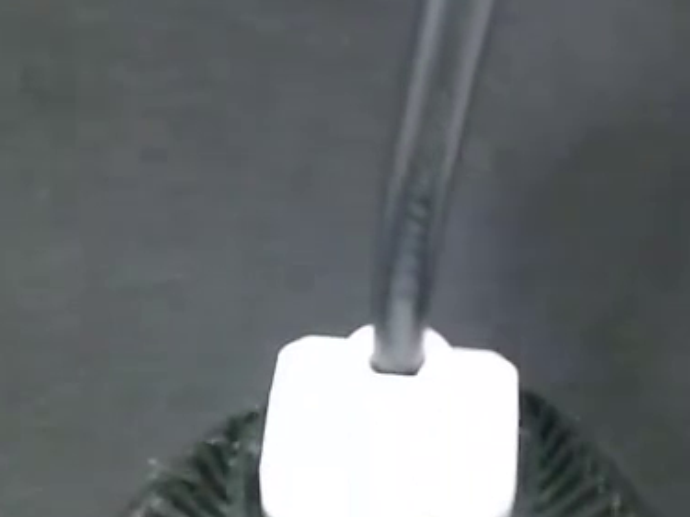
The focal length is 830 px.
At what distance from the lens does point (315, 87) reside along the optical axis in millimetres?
148

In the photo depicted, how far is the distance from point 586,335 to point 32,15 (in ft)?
0.374

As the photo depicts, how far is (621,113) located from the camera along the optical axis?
0.144 metres

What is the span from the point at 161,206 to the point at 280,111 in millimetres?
29

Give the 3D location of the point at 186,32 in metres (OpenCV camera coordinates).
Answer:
(-0.026, -0.038, 0.147)

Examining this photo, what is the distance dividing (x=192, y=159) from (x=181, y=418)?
55 millimetres

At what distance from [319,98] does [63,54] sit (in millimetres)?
44

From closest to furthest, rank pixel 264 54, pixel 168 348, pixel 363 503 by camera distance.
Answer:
1. pixel 363 503
2. pixel 264 54
3. pixel 168 348

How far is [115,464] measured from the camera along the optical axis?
0.180 metres

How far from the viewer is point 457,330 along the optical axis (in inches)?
6.35

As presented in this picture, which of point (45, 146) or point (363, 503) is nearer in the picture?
point (363, 503)

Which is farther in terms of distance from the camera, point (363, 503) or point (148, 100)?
point (148, 100)

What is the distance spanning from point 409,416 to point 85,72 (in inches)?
3.38

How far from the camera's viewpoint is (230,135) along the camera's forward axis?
15.3cm

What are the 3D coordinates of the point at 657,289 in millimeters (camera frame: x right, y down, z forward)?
(59, 6, 154)

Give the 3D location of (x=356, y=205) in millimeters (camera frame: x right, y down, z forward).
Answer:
(2, -10, 155)

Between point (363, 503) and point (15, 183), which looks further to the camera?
point (15, 183)

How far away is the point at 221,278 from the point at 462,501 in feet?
0.249

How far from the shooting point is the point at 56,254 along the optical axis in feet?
0.540

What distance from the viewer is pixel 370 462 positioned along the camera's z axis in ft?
0.349

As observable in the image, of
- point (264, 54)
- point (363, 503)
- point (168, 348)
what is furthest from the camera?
point (168, 348)

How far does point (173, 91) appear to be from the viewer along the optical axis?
0.151 meters

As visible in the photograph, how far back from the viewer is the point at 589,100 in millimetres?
144
